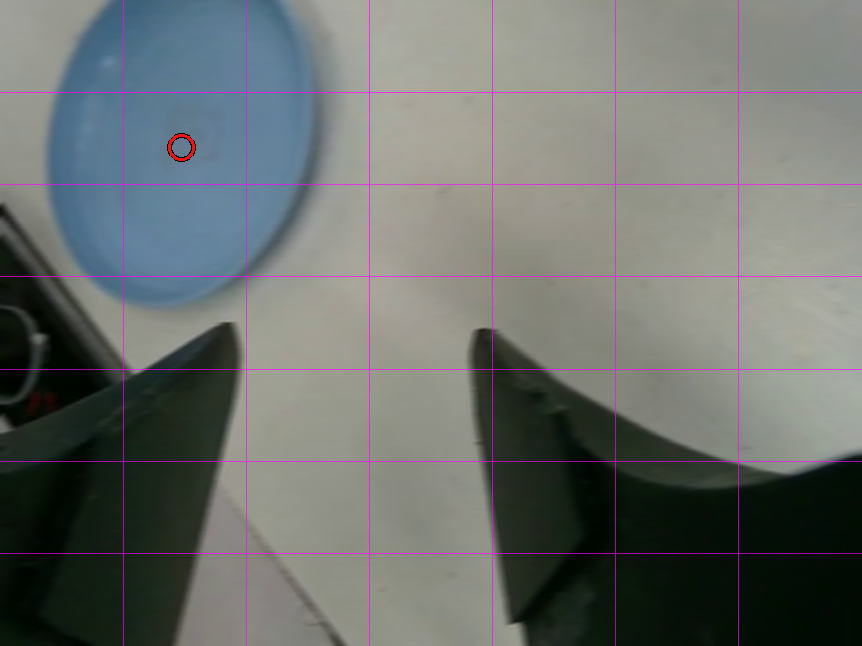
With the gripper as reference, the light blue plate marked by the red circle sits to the left.
